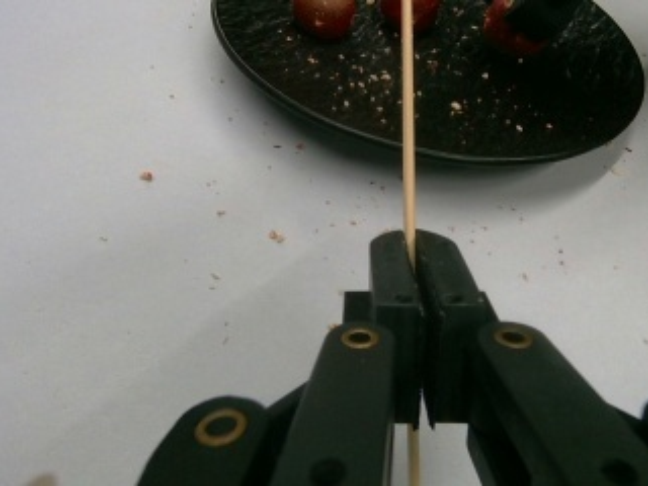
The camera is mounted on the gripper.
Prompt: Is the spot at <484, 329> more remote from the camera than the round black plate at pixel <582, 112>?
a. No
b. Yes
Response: a.

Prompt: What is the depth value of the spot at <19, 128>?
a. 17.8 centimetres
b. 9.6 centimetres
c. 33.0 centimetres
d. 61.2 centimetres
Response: a.

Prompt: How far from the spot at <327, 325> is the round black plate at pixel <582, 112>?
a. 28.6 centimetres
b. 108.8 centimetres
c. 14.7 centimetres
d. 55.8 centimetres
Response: c.

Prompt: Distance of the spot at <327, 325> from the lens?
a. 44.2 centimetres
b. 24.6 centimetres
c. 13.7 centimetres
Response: c.

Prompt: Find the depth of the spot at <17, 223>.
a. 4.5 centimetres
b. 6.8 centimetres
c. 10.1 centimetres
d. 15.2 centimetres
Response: d.

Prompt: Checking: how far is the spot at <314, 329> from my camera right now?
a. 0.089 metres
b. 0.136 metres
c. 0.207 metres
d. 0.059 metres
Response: b.

